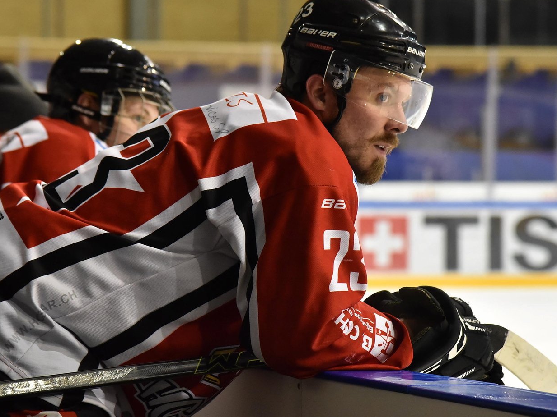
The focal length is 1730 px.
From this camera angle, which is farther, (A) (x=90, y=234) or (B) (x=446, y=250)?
(B) (x=446, y=250)

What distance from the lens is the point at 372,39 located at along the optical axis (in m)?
2.97

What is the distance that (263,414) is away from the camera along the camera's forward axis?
3.03 meters

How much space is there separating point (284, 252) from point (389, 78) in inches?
24.7

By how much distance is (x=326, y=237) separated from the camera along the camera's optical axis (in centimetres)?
253

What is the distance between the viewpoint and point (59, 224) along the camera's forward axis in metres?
2.60

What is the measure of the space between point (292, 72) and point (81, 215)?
642 millimetres

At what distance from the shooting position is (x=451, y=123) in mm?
15735

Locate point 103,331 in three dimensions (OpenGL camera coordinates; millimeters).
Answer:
(-265, -186, -2613)

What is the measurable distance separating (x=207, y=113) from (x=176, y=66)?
13.2m

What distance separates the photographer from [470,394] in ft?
7.59

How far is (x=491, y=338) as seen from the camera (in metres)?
3.22

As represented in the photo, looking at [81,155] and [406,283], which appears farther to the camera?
[406,283]

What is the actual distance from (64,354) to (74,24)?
15661 mm

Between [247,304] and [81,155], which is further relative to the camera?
[81,155]

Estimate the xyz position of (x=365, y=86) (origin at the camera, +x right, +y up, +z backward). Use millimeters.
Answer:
(150, 212, -3000)

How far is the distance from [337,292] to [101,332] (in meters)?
0.37

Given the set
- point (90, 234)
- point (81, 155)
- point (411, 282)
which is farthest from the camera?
point (411, 282)

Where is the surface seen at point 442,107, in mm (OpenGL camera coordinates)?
(1504, 929, -15909)

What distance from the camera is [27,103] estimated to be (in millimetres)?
5597

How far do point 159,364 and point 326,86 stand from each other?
0.64 meters

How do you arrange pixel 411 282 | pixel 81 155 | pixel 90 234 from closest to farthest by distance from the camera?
pixel 90 234 < pixel 81 155 < pixel 411 282

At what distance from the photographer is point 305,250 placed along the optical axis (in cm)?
249
